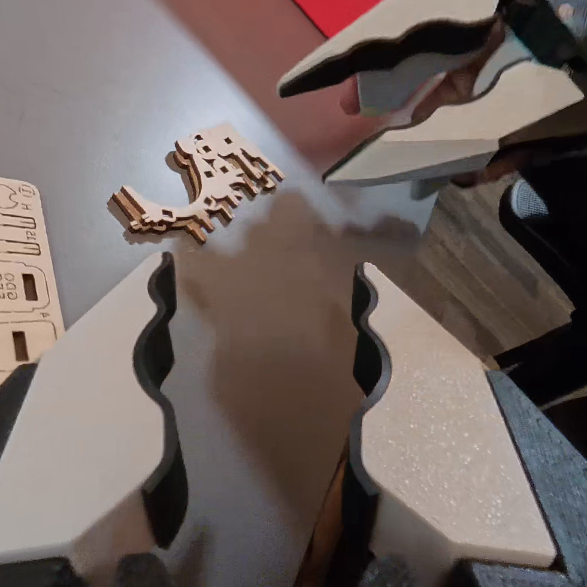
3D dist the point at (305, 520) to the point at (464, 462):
10.7 centimeters.
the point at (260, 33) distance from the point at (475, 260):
198.0 centimeters.
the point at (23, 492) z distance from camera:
6.6 centimeters.
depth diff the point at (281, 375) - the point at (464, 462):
11.4 centimeters.
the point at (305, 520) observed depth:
16.4 centimeters.
